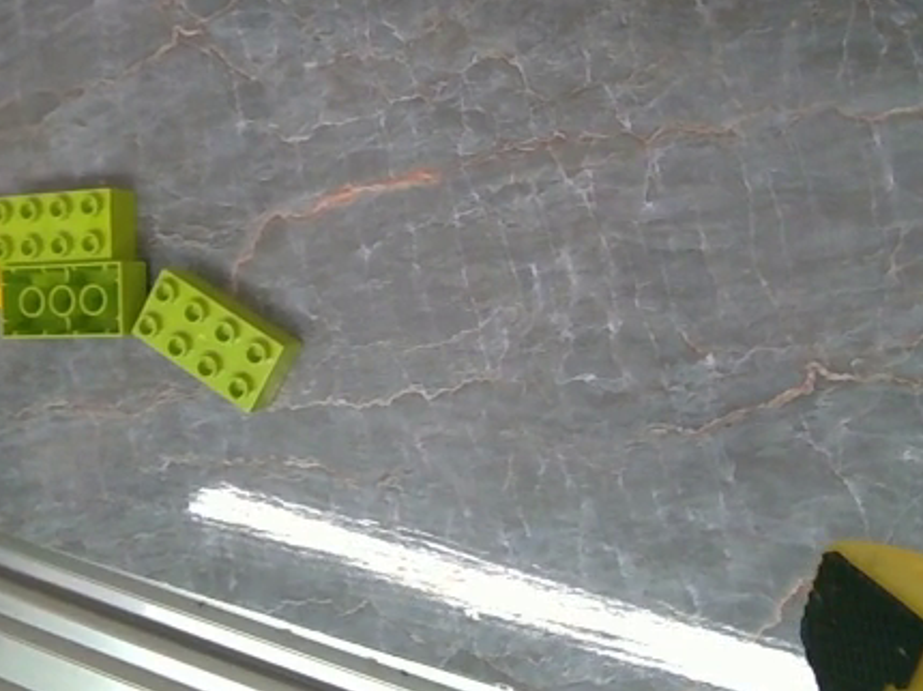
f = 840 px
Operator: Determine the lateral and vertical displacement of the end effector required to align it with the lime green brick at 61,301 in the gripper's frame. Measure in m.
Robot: left by 0.142 m; down by 0.102 m
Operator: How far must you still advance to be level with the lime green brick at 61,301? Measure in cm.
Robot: 25.2 cm
